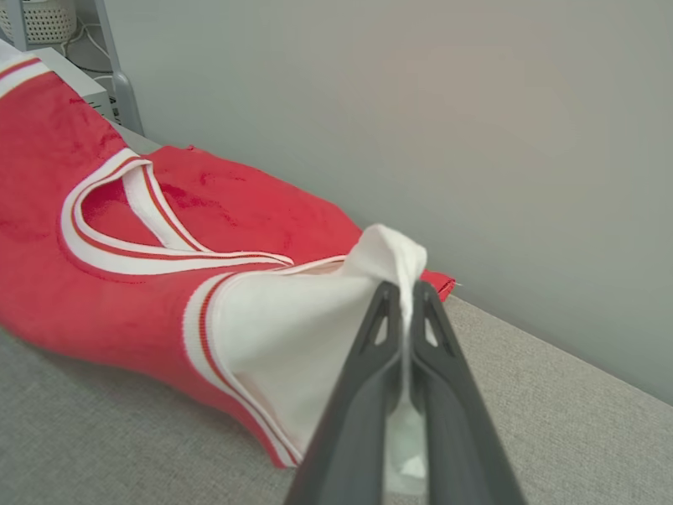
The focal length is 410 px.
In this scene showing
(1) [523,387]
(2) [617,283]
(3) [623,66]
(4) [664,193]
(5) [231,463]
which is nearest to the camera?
(5) [231,463]

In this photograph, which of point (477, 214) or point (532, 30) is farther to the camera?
point (477, 214)

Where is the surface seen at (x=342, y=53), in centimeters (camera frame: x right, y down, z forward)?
(0.7, -22.1, 45.7)

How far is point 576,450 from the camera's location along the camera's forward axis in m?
0.24

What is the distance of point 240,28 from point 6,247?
385mm

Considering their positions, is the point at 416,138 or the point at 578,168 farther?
the point at 416,138

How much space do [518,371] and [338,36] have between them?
38.3 centimetres

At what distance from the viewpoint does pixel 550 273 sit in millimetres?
463

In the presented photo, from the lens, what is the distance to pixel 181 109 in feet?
2.24

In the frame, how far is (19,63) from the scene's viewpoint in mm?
289

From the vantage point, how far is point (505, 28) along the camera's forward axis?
0.35m

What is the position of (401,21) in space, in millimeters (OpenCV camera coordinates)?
(63, -228, 397)

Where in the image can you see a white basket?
(47, 13)

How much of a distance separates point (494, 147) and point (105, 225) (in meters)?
0.35

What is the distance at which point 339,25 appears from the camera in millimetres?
439

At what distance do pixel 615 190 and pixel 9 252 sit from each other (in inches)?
18.81

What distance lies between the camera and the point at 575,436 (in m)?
0.25

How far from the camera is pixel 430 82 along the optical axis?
41.7 centimetres
